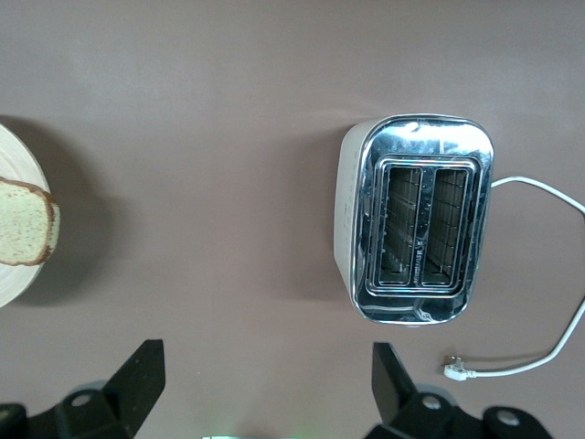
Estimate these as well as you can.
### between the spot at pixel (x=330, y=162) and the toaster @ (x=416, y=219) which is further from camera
the spot at pixel (x=330, y=162)

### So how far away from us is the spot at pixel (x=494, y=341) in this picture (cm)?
65 cm

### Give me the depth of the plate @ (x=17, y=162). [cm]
51 cm

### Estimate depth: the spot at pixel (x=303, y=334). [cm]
63 cm

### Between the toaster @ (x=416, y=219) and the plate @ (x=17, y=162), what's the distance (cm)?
56 cm

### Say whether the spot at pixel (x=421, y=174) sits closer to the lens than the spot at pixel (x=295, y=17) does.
yes

